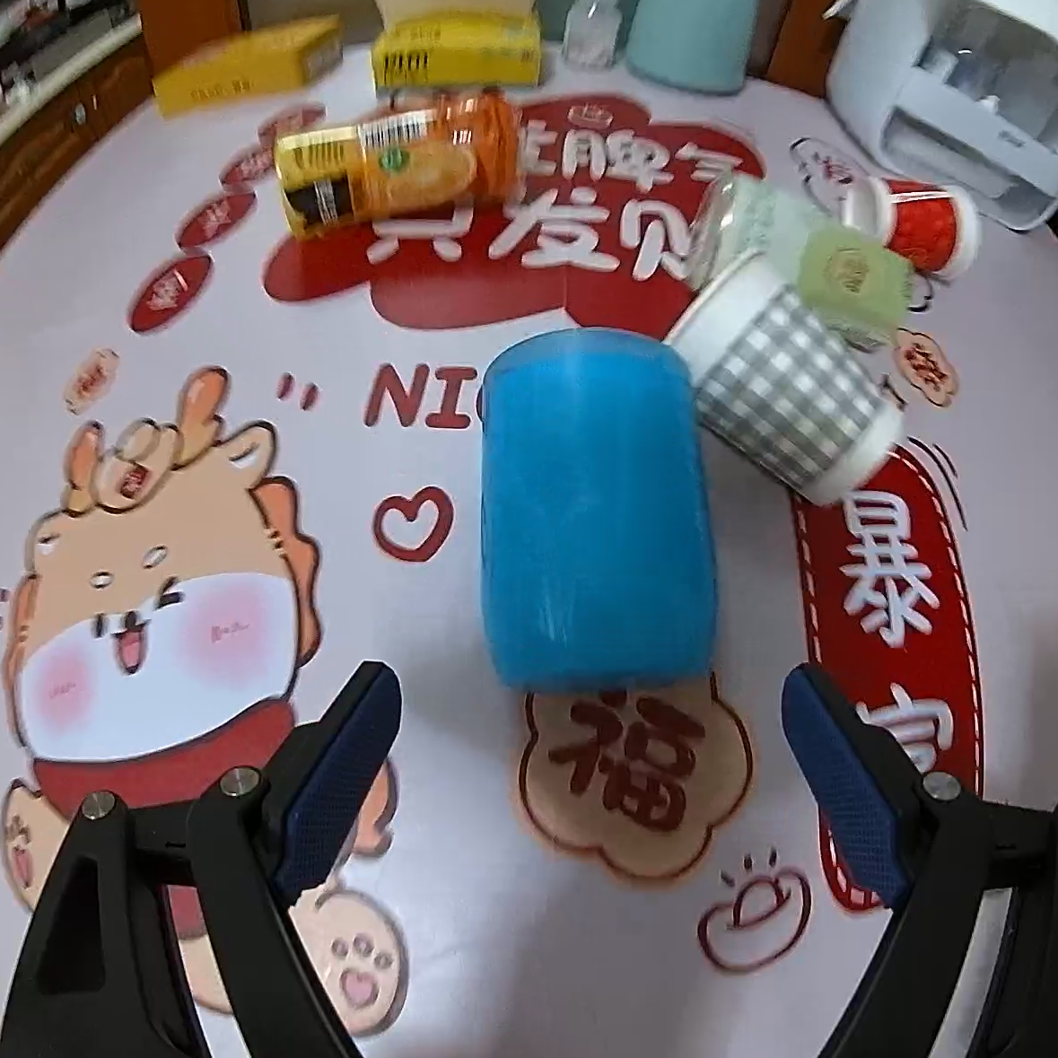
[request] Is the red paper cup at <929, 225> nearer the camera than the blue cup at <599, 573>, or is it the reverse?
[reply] the blue cup
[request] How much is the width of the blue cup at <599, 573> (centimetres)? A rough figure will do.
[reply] 6 centimetres
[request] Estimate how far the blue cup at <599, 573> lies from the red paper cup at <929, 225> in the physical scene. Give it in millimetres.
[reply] 321 millimetres
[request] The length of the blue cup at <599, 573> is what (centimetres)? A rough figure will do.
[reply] 10 centimetres
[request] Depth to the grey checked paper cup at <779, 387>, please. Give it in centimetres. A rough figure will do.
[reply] 17 centimetres
